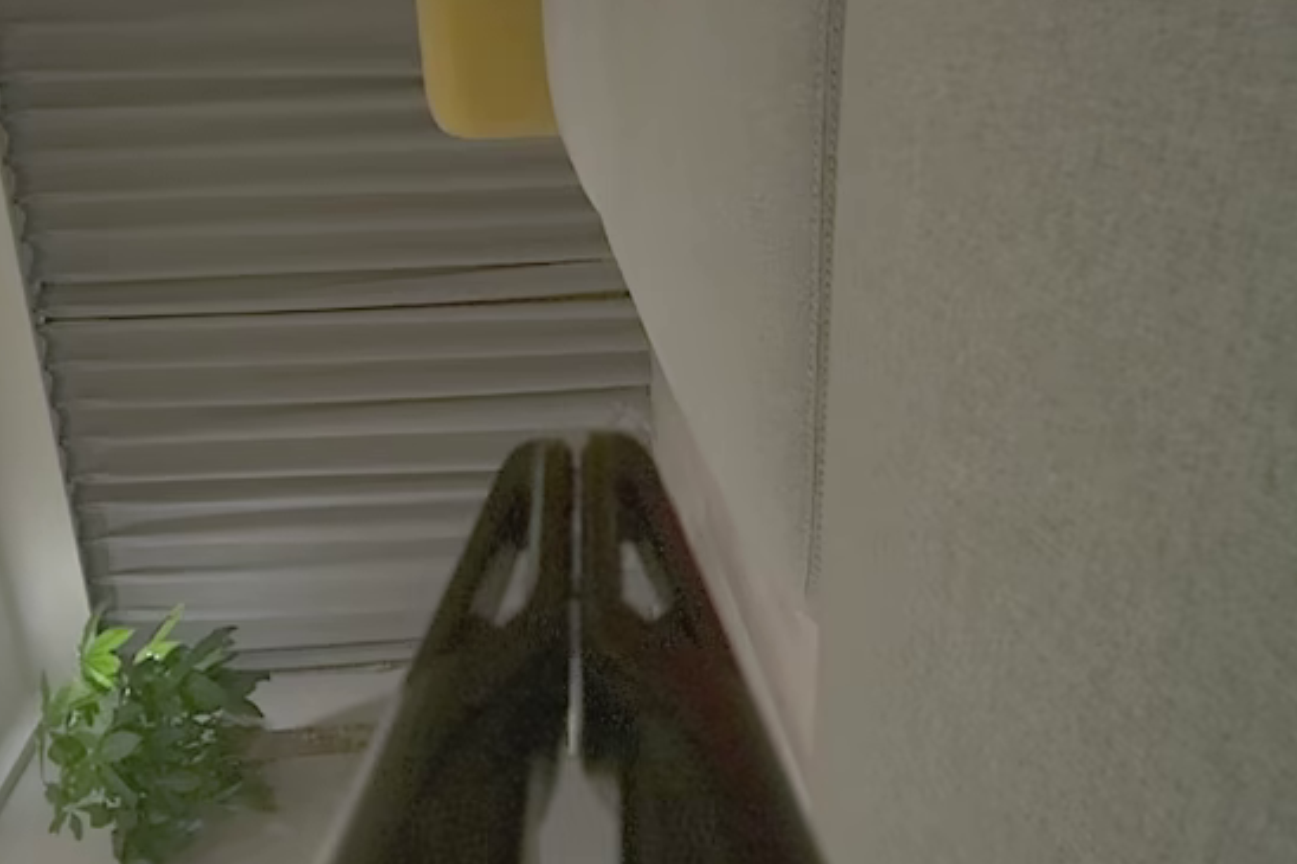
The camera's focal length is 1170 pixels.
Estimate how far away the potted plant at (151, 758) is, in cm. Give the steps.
Actual size ≈ 61.3 cm
Edges: (40, 769), (250, 749)
Size in the image = √((250 − 40)² + (769 − 749)²) = 211 px
Depth = focal length × actual size / size in the image = 1170 × 61.3 / 211 = 339.9 cm
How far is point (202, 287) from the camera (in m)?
3.904
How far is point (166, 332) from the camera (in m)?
3.948
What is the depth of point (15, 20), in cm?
362.1
